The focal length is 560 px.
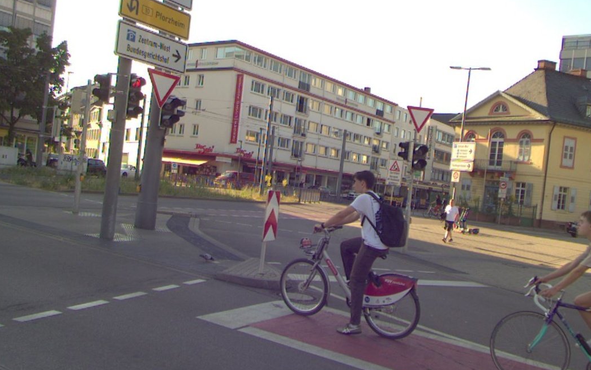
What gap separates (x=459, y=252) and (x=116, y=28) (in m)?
13.6

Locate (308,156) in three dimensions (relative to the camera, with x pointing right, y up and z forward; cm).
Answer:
(173, 369, 7521)

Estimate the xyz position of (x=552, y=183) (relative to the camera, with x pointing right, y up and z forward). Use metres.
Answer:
(22.08, 0.11, 48.18)

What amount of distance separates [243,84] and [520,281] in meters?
51.8

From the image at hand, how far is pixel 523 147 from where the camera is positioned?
49169mm

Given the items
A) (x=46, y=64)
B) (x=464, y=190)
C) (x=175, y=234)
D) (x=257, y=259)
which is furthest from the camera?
(x=464, y=190)

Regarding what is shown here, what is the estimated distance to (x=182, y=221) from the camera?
17202 mm

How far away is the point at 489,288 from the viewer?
1171 cm

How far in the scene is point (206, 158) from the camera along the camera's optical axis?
207ft

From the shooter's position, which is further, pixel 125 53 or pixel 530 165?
pixel 530 165

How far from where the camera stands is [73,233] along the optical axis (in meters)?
11.2

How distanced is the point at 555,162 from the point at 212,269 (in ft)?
150

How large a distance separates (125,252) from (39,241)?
157cm

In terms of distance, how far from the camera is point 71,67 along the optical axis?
157 ft

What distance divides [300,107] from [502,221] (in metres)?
38.3

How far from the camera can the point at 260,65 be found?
66.5m

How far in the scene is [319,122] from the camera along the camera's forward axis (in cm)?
7666

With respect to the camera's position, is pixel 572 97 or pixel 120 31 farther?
pixel 572 97

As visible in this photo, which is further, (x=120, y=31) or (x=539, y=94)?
(x=539, y=94)

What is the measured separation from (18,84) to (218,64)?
23979mm

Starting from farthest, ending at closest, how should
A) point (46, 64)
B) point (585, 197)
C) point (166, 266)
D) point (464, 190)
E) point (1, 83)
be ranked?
point (464, 190)
point (585, 197)
point (46, 64)
point (1, 83)
point (166, 266)

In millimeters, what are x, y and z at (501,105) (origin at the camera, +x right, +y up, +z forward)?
(18923, 6992, 51538)

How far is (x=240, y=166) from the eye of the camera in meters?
64.6
